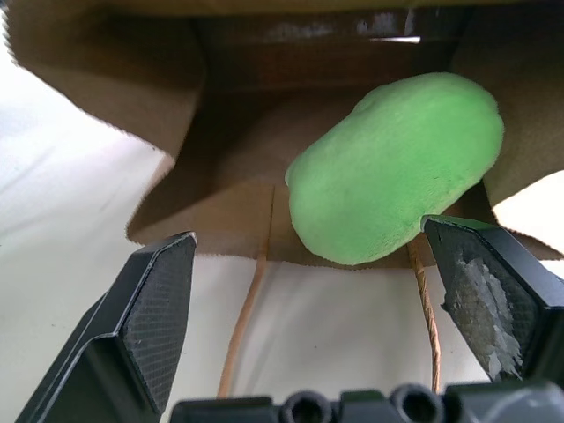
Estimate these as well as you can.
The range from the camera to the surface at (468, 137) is 110 millimetres.
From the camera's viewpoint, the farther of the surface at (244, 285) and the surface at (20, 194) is the surface at (20, 194).
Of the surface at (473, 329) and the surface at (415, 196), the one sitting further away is the surface at (415, 196).
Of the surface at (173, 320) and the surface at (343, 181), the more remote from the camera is the surface at (343, 181).
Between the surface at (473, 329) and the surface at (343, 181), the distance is 59 millimetres.
